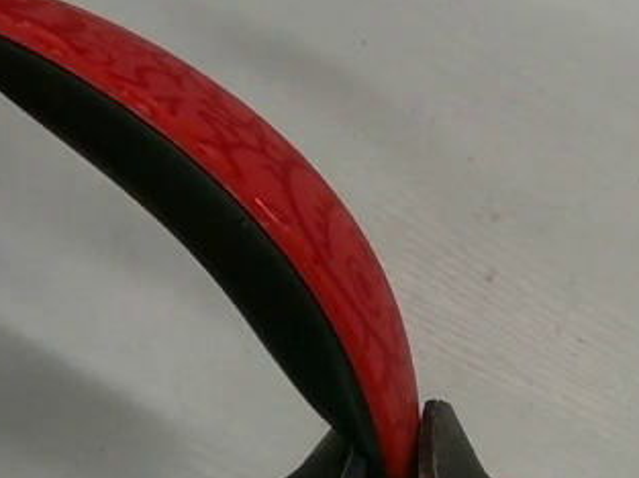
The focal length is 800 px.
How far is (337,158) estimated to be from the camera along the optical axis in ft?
0.98

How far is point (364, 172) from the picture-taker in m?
0.30

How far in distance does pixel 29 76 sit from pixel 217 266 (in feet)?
0.11

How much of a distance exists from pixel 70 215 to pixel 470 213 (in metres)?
0.14

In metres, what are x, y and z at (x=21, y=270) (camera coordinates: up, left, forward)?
(-0.012, 0.104, 0.299)

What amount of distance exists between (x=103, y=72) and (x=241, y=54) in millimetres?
202

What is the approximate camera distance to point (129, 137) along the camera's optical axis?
110 mm

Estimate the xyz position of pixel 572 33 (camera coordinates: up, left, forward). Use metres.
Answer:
(0.077, -0.095, 0.301)

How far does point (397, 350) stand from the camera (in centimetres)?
11.4

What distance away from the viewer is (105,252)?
29.9cm

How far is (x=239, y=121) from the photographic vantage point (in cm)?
11.6

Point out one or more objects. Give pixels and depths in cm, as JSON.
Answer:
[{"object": "headband", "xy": [274, 221], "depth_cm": 10.7}]

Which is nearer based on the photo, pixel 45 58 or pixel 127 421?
pixel 45 58

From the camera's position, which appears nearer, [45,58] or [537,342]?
[45,58]

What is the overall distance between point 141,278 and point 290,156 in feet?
0.62

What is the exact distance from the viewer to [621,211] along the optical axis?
11.42 inches

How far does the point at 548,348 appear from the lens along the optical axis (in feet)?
0.93
